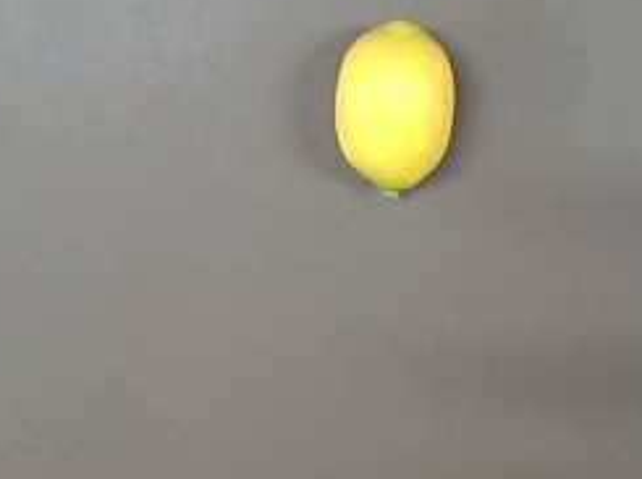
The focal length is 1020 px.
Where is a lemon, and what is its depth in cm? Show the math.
Position in the image: (396, 95)
Edge pixels: (395, 22), (395, 195)
Size in the image = 195 - 22 = 173 px
Real size ≈ 8.9 cm
Distance = focal length × real size / size in the image = 1020 × 8.9 / 173 = 52.5 cm
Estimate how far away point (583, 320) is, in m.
0.598
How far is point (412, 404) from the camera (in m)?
0.612
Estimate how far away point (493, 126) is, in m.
0.573
